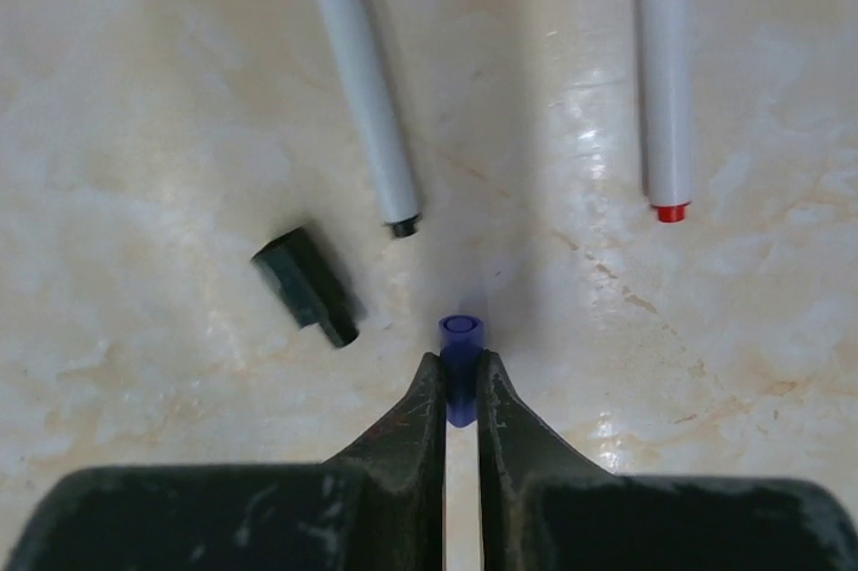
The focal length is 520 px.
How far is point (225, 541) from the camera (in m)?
0.03
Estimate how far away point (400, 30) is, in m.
0.12
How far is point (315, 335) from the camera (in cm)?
15.5
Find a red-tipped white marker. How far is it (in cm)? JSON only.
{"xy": [674, 186], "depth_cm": 12.5}
